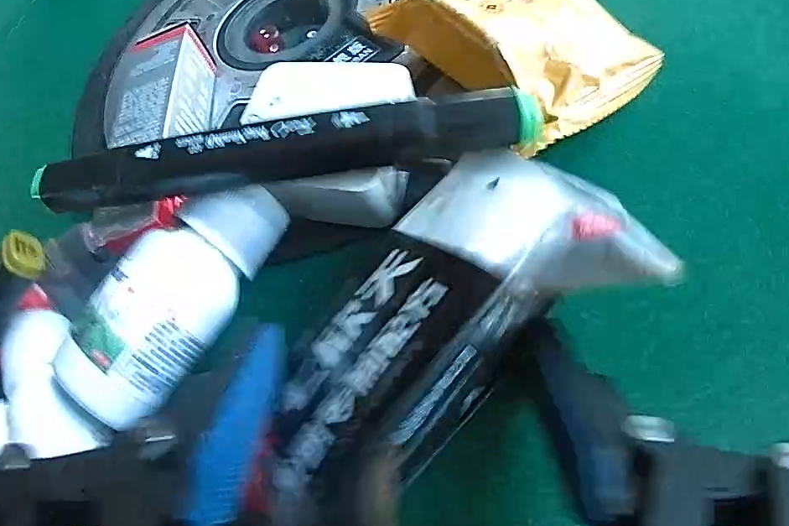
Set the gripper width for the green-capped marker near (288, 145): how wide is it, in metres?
The green-capped marker near (288, 145) measures 0.016 metres across.
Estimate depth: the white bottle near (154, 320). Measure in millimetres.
The white bottle near (154, 320) appears at a camera distance of 118 millimetres.
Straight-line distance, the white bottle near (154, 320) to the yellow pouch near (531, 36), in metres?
The distance of the white bottle near (154, 320) from the yellow pouch near (531, 36) is about 0.131 metres.
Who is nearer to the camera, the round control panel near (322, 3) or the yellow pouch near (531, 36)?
Of the two, the round control panel near (322, 3) and the yellow pouch near (531, 36), the one nearest the camera is the yellow pouch.
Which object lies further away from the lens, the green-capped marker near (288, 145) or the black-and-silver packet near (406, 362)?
Between the green-capped marker near (288, 145) and the black-and-silver packet near (406, 362), the one lying at greater depth is the green-capped marker.
